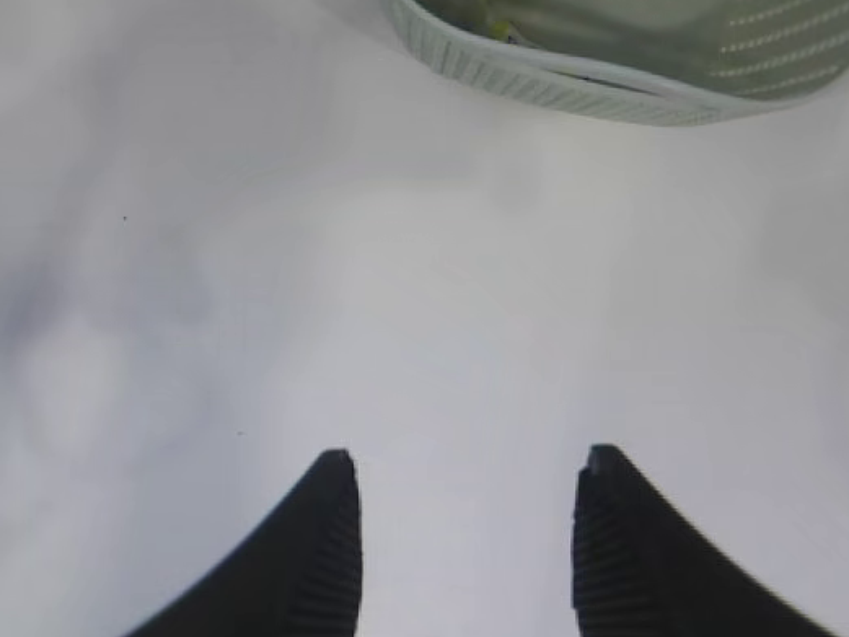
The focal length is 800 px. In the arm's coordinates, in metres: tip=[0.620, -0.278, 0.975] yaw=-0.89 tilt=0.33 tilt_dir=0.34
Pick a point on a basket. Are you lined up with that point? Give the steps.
Basket: pixel (634, 74)
Going straight down, the gripper lands at: (399, 318)
Gap right in the image ~ 0.059 m
Gap up in the image ~ 0.077 m
Image right, in the arm's axes = (cos(yaw), sin(yaw)) = (cos(-0.89), sin(-0.89)) = (0.629, -0.777)
Image up, in the arm's axes = (-sin(yaw), cos(yaw)) = (0.777, 0.629)
Move = gap right * image right + gap up * image up = 0.059 * (0.629, -0.777) + 0.077 * (0.777, 0.629) = (0.097, 0.003) m
Target = tip + move = (0.620, -0.278) + (0.097, 0.003) = (0.717, -0.275) m
Length of the move = sqrt(0.097**2 + 0.003**2) = 0.097 m
Lined up (within 0.02 m)? 0.097 >= 0.02, so no
